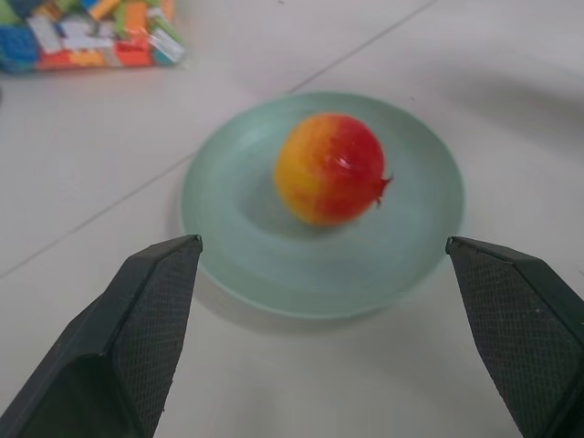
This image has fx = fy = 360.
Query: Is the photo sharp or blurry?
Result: The photo is rather blurry, with soft edges on most things.
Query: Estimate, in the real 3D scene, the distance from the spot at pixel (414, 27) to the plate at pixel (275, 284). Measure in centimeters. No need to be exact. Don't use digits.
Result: thirty-four centimetres
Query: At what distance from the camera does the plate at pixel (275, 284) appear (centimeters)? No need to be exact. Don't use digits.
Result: twenty-two centimetres
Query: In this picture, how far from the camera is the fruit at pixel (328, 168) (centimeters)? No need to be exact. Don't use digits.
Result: twenty-one centimetres
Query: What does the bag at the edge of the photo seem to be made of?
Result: Clear plastic
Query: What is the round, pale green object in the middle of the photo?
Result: A plate
